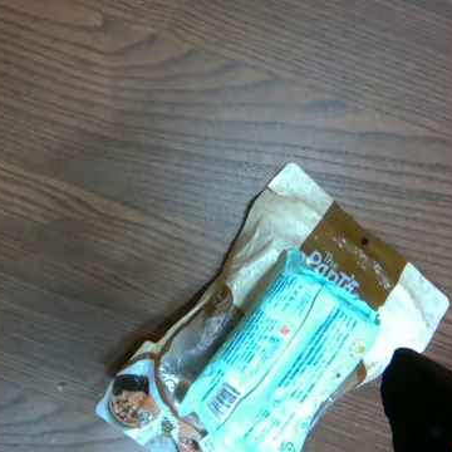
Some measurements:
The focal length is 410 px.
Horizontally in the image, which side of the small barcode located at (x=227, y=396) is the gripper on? left
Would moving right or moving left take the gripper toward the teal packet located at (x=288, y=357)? right
